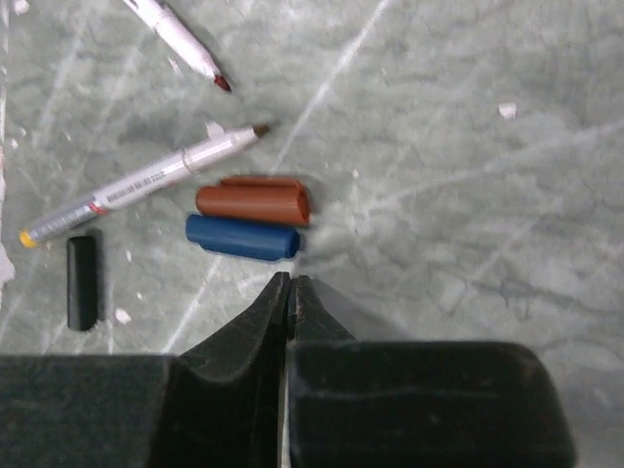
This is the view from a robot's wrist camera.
Q: Estimate how far the spot at pixel 234,350 lies from the black cap near 81,283 in the physical scene.
A: 13.4 cm
Q: Measure how far the blue pen cap near 241,237 and the red-brown cap near 254,203 are from each other.
A: 1.3 cm
Q: How far is the red-brown cap near 254,203 from me, looking through this camera?
A: 14.3 cm
